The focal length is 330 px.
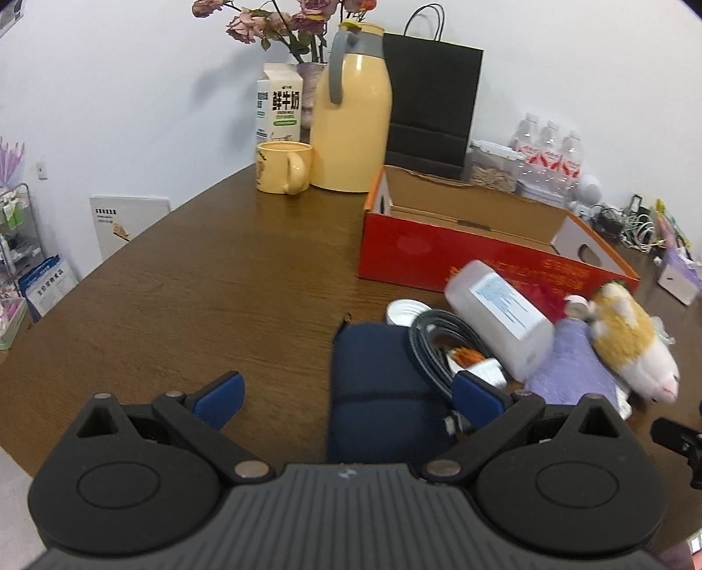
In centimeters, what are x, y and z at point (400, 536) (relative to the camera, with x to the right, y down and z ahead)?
(0.8, 3.9, 4.1)

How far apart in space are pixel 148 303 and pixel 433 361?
0.804ft

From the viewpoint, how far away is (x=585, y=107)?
1.840ft

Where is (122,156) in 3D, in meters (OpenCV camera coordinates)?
(-0.748, -0.450, 0.822)

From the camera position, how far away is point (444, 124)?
581 mm

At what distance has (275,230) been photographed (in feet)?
1.315

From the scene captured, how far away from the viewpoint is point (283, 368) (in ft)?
0.729

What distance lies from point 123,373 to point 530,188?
741 mm

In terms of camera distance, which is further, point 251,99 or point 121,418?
point 251,99

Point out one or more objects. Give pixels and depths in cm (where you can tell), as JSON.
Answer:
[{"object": "coiled black cable", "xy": [434, 346]}, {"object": "clear plastic bottle", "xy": [500, 313]}, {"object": "purple cloth bag", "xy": [574, 377], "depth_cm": 20.5}, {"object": "open red cardboard box", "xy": [438, 254], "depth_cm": 29.2}, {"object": "plush sheep", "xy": [632, 346]}, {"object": "navy pouch", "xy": [377, 390], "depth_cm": 17.7}]

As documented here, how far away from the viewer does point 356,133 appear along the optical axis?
0.496 meters

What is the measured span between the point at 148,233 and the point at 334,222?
256 mm

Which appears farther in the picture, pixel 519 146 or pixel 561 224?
pixel 519 146

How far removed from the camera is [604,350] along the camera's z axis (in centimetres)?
21.2

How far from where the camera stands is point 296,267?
13.14 inches

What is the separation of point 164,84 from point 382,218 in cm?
87.2

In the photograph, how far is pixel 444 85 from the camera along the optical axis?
21.15 inches

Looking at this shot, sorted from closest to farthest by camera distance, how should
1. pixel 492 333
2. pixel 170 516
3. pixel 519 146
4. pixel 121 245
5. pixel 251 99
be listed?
pixel 170 516 < pixel 492 333 < pixel 519 146 < pixel 251 99 < pixel 121 245
